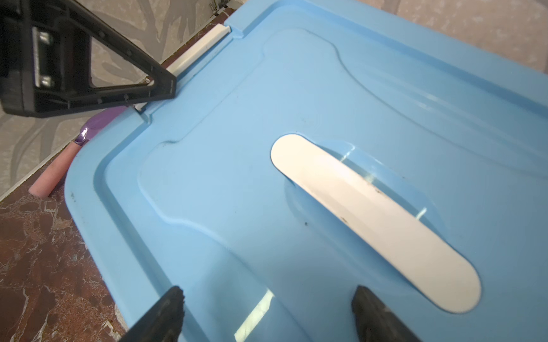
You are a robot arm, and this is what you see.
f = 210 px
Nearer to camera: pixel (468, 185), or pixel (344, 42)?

pixel (468, 185)

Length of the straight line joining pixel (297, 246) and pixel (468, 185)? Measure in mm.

88

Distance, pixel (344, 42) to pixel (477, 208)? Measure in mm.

123

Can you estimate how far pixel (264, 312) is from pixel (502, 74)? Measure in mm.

175

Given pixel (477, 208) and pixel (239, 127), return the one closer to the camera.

pixel (477, 208)

